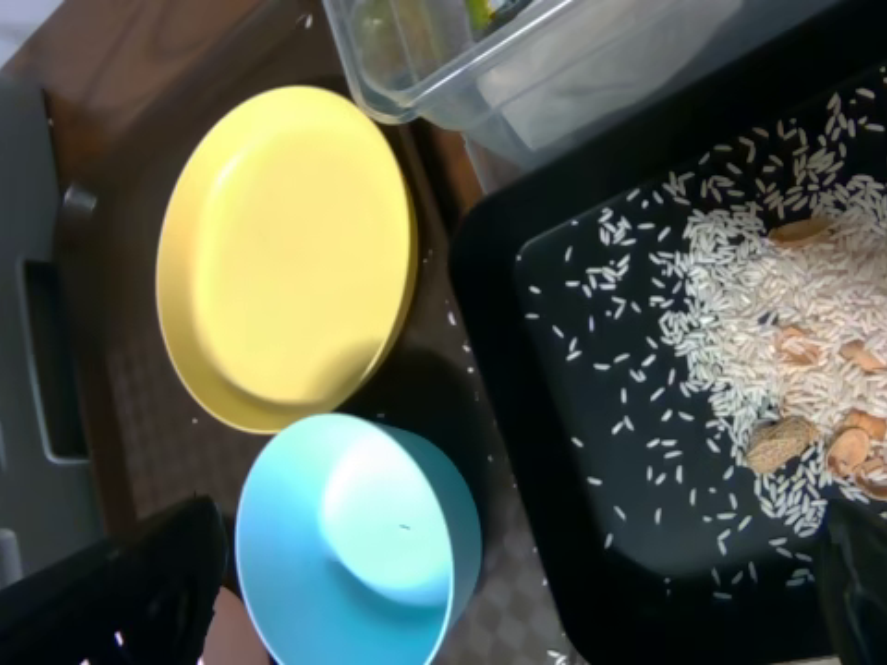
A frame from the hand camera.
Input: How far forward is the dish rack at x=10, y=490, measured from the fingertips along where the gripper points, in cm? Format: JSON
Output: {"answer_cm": 20.9}
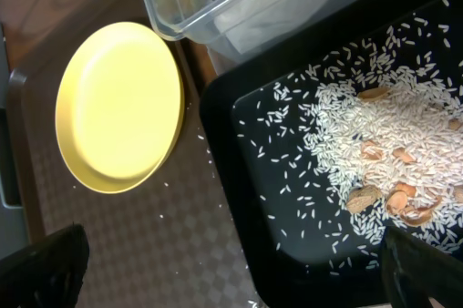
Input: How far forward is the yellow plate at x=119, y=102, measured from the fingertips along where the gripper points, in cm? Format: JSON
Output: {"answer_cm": 24.8}
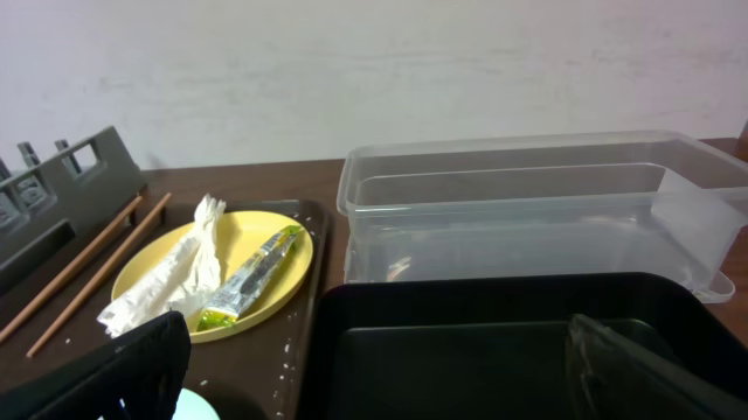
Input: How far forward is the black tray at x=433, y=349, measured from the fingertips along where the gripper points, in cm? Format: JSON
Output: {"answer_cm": 14.2}
